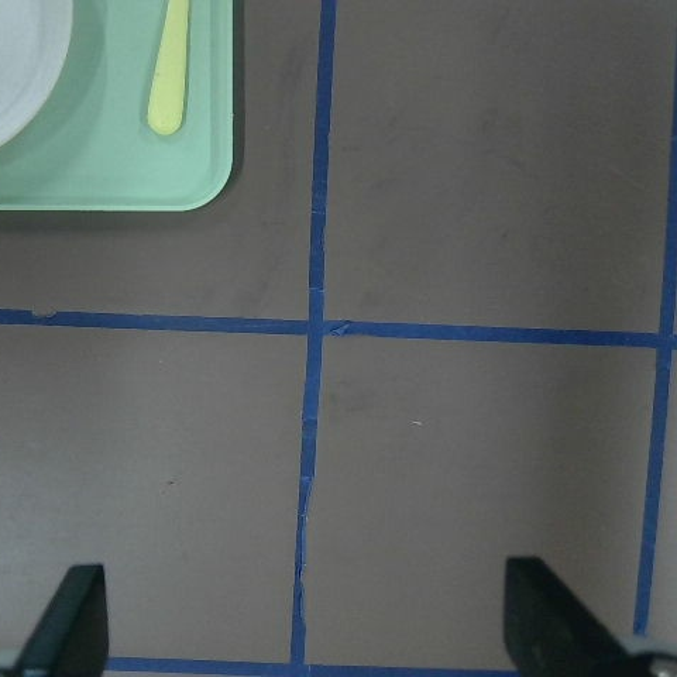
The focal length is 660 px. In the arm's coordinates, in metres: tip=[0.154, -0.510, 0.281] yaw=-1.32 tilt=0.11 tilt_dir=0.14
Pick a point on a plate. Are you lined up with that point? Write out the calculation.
Plate: pixel (0, 50)
Going straight down, the gripper lands at: (270, 429)
Error right in the picture ≈ -0.170 m
Error up in the picture ≈ 0.251 m
Picture right, in the arm's axes = (cos(yaw), sin(yaw)) = (cos(-1.32), sin(-1.32)) = (0.248, -0.969)
Picture up, in the arm's axes = (-sin(yaw), cos(yaw)) = (0.969, 0.248)
Move = error right · picture right + error up · picture up = -0.170 · (0.248, -0.969) + 0.251 · (0.969, 0.248) = (0.201, 0.227) m
Target = tip + move = (0.154, -0.510) + (0.201, 0.227) = (0.355, -0.283) m
Distance to move = √(0.201² + 0.227²) = 0.303 m
Lined up (within 0.02 m)? 0.303 ≥ 0.02, so no
